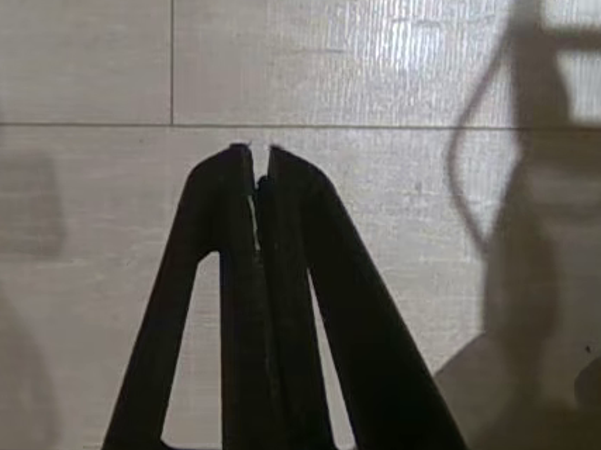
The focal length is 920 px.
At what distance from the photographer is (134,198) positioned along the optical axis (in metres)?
0.52

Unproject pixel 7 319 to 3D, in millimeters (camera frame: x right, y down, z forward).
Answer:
(-173, 56, 522)

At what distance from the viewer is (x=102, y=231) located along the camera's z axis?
51.9 cm

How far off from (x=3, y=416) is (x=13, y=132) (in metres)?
0.17

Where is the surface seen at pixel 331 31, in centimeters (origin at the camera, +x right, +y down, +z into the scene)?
(1.5, -10.8, 51.4)

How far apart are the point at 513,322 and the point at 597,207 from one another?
8.1cm

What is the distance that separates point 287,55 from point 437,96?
8.7 cm

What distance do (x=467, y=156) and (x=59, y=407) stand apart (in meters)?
0.28

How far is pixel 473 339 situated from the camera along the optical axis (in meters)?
0.56

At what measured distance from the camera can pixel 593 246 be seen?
0.56 meters

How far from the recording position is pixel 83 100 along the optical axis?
1.654 ft

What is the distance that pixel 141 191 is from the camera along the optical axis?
0.52m

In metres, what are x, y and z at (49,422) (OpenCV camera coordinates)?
(-0.151, 0.119, 0.535)

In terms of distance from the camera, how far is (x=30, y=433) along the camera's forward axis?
53.5cm

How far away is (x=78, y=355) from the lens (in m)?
0.53

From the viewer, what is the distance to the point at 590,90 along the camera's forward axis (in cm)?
53.8
